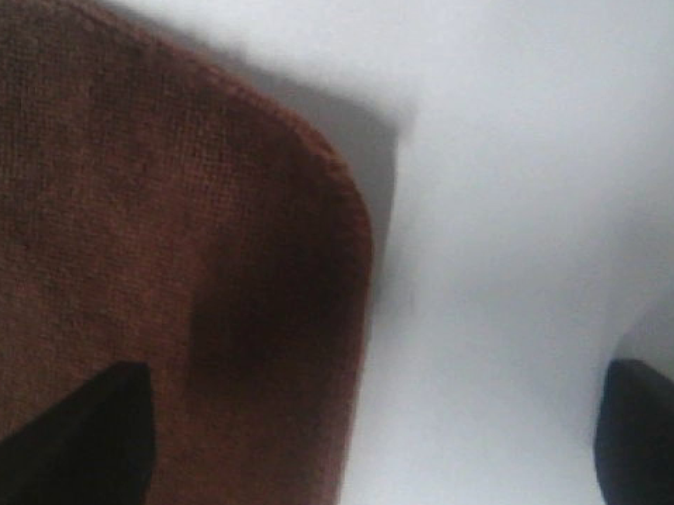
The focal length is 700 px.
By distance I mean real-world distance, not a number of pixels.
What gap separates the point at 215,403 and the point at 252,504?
0.078 feet

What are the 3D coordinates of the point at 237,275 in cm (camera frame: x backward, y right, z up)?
(-14.1, -2.0, -0.4)

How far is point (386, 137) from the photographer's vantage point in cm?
13.1

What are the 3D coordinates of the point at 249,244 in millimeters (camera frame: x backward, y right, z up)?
(-138, -17, 2)

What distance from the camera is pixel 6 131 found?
0.147 m

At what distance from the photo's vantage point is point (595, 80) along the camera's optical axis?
0.119 m

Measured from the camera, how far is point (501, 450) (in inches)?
5.74

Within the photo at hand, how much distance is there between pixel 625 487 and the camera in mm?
109

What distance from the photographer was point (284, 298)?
0.455 feet

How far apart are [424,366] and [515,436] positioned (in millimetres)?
23

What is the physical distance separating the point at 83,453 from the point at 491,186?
0.080 m

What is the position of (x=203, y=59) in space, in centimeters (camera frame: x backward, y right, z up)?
(-13.2, -2.5, 3.6)

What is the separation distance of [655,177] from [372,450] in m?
0.081

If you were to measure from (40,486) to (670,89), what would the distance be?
0.361 feet

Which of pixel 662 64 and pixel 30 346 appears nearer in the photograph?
pixel 662 64

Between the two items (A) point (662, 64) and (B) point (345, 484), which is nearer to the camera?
(A) point (662, 64)

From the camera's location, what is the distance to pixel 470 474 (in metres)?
0.149

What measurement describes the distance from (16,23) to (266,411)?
0.091 meters

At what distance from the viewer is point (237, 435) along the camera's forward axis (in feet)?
0.498

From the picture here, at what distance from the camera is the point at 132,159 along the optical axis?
0.142 metres
